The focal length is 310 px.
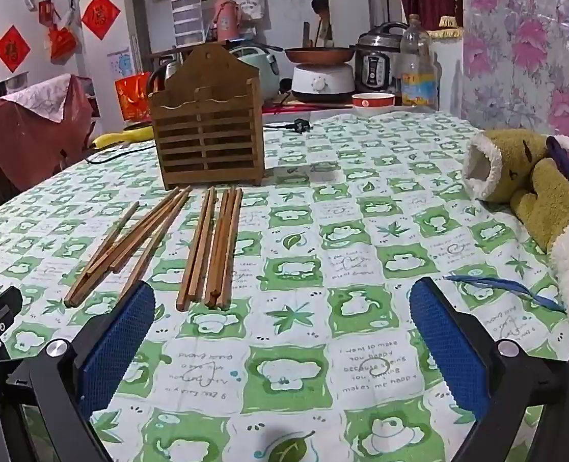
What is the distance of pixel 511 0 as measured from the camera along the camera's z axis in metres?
0.37

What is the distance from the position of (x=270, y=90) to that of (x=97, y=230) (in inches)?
34.33

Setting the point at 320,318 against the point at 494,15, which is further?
the point at 494,15

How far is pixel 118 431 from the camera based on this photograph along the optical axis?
118mm

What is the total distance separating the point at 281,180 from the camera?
0.41 metres

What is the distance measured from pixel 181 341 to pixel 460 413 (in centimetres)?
16.3

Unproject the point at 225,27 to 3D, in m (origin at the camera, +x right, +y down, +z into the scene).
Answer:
(-0.427, -1.453, 1.883)

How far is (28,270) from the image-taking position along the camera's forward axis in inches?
9.60

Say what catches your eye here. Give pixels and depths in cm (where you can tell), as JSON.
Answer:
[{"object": "chopsticks", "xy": [218, 252], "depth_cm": 26.7}, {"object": "plush toy", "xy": [552, 219]}, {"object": "holder", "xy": [209, 133], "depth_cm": 38.3}]

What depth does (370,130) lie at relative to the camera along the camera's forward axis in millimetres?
616

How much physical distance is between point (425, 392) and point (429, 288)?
0.08 metres

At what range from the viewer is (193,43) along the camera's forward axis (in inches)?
77.43

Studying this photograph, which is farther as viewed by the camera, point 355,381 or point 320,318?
point 320,318

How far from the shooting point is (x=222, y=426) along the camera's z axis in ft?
0.42

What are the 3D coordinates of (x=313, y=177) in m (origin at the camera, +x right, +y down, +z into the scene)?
(0.039, -0.071, 0.411)

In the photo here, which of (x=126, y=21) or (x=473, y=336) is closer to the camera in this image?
(x=473, y=336)

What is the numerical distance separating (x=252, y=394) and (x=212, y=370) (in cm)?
2.8

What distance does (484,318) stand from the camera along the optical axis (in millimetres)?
166
